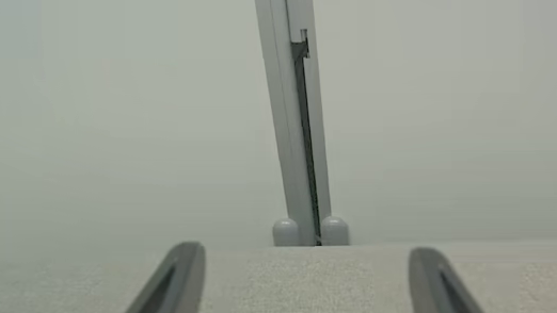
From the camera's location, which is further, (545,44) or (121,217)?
(121,217)

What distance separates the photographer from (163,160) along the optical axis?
30.11 inches

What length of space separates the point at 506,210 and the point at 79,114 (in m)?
0.607

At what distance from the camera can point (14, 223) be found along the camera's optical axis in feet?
2.827

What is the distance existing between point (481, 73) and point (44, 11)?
1.835 ft

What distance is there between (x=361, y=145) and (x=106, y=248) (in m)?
0.442

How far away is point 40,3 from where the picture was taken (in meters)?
0.717

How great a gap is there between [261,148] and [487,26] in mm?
320

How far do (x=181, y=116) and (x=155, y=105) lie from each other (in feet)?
0.126

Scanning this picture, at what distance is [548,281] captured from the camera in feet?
1.167

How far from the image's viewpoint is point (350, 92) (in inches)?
26.82

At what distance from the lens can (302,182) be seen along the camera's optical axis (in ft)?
2.433

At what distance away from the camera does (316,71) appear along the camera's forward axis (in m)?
0.682

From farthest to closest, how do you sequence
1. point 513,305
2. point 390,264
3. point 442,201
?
1. point 442,201
2. point 390,264
3. point 513,305

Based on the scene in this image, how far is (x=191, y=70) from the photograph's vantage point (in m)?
0.708

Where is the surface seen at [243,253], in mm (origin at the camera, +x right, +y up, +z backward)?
(-31, -87, -464)

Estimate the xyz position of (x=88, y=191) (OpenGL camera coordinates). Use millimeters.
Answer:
(-288, -54, -810)

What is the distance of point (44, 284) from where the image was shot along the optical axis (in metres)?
0.452

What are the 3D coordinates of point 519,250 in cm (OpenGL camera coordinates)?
(19.6, -7.6, -40.9)

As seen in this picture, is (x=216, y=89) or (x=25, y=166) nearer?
(x=216, y=89)

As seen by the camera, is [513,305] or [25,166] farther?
[25,166]

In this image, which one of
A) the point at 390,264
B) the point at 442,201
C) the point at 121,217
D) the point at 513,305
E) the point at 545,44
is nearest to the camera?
the point at 513,305

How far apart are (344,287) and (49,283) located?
0.256m
